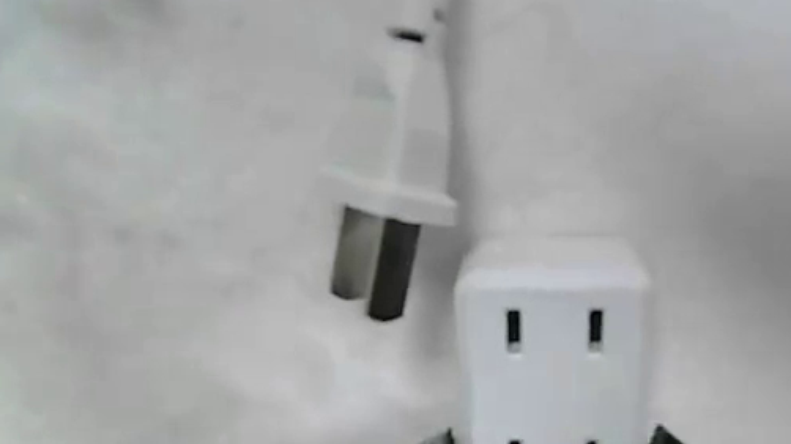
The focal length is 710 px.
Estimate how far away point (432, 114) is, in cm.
10.2
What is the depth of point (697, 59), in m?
0.099
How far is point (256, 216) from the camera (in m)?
0.109
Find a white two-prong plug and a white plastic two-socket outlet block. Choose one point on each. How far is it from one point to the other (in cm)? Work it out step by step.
White two-prong plug: pixel (394, 185), depth ≈ 10.6 cm
White plastic two-socket outlet block: pixel (553, 358), depth ≈ 10.4 cm
Difference across the image ≈ 3.5 cm
Depth difference = 10.6 − 10.4 = 0.2 cm
Straight-line distance = √(difference across the image² + depth difference²) = √(3.5² + 0.2²) = 3.5 cm
